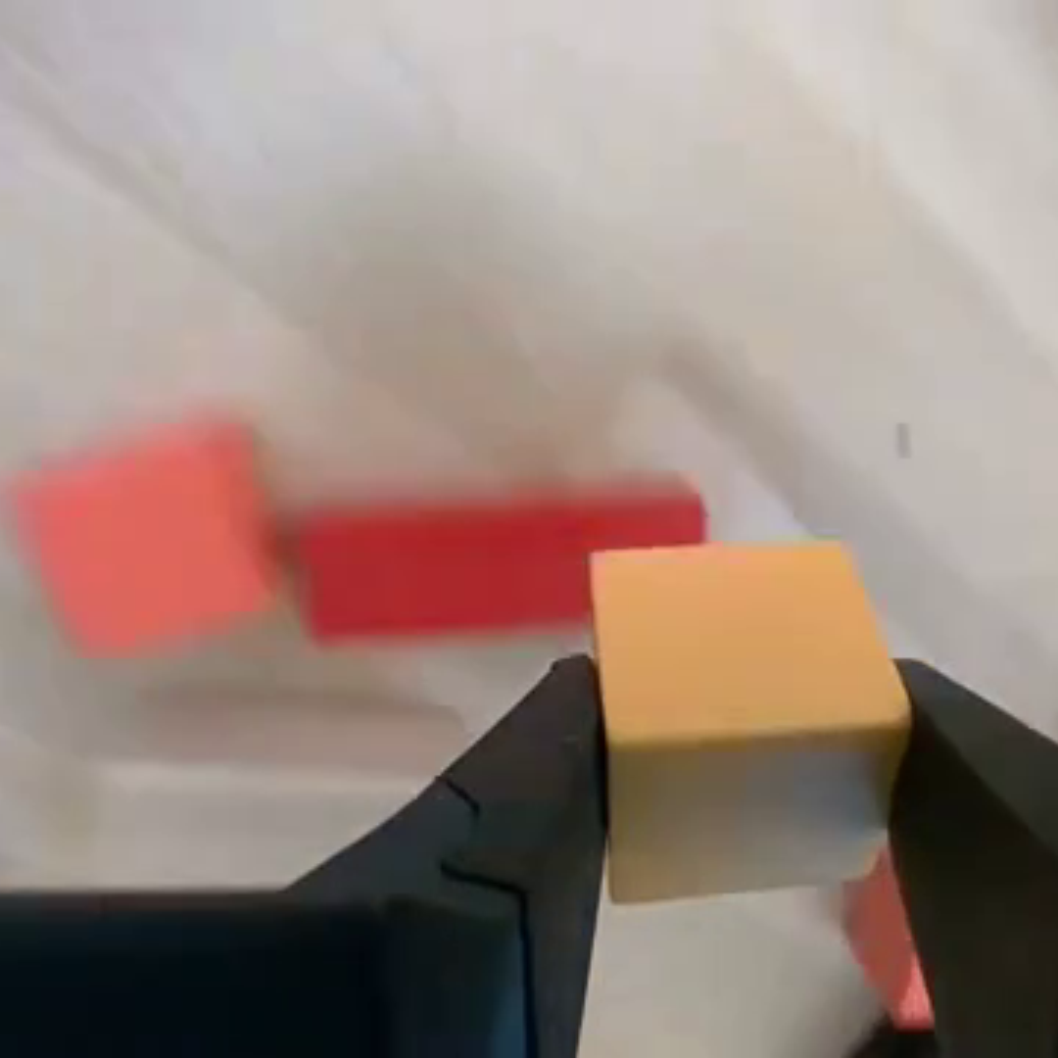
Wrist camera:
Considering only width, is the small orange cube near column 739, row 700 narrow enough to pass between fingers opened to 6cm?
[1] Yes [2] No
1

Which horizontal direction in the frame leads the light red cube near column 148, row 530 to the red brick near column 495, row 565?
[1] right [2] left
1

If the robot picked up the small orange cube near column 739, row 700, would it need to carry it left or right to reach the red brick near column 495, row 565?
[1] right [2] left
2

